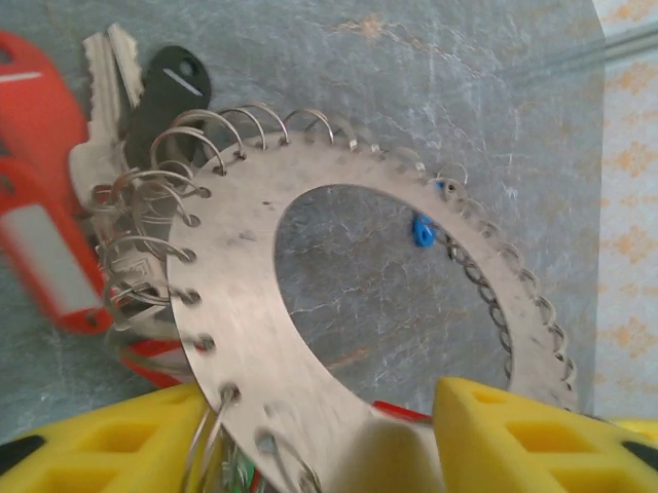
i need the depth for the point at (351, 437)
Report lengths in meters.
0.084 meters.

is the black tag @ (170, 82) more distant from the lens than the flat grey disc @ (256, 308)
Yes.

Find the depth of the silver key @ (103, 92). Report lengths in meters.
0.119 meters.

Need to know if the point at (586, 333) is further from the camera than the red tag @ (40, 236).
Yes.

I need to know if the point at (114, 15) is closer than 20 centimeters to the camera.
Yes.

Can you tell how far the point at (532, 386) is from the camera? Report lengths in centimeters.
12.7 centimeters.

